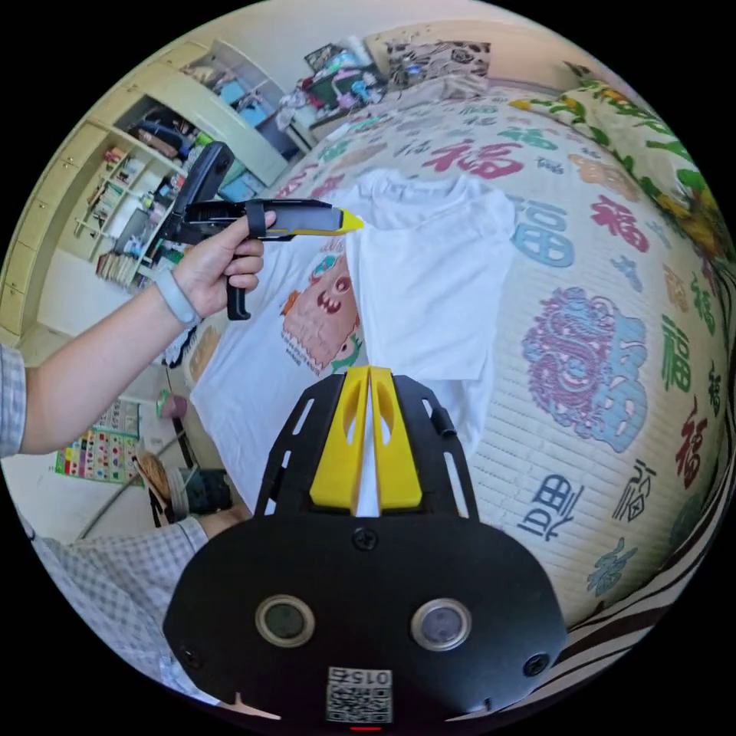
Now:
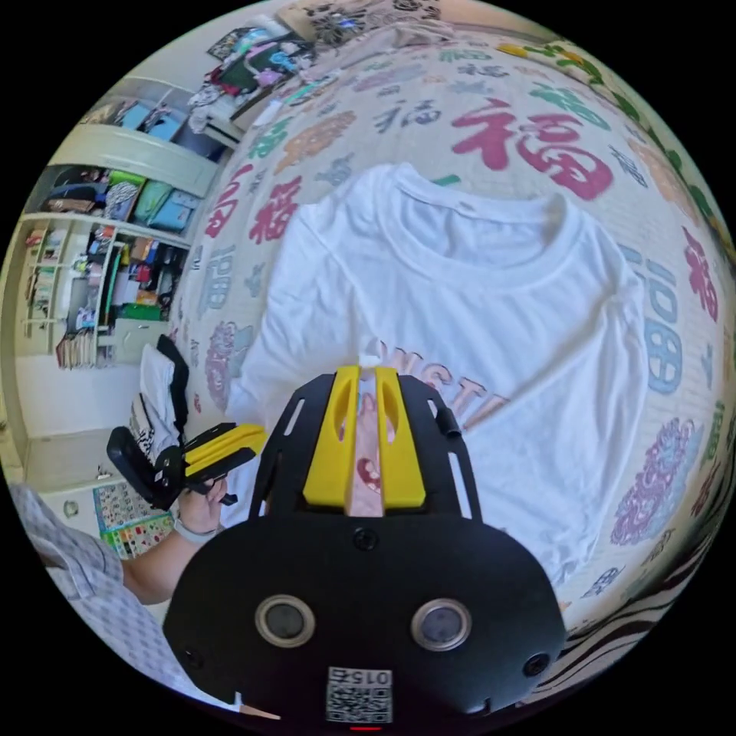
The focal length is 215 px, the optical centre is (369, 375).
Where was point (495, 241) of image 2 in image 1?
[419, 195]
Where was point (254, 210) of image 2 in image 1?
[311, 189]
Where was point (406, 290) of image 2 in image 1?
[373, 214]
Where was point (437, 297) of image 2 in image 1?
[385, 214]
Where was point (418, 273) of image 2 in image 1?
[380, 207]
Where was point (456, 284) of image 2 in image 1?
[395, 210]
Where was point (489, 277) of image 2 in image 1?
[411, 206]
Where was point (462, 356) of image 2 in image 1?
[389, 232]
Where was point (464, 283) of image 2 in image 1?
[398, 209]
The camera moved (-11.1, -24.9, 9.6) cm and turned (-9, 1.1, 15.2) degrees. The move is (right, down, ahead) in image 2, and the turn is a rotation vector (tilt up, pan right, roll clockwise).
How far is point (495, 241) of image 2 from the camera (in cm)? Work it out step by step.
In image 1: (419, 195)
Lens distortion: too large to triangulate
Estimated depth: about 13.8 cm
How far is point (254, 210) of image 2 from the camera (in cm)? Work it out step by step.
In image 1: (311, 189)
Lens distortion: too large to triangulate
Estimated depth: about 28.6 cm
